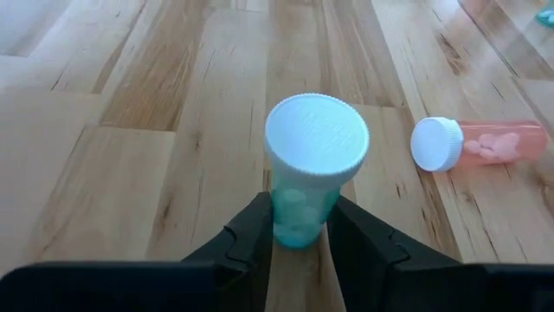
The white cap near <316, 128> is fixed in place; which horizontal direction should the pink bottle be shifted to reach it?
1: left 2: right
1

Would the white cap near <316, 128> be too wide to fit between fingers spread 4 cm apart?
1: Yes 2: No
2

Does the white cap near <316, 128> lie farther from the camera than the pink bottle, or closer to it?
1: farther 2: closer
2

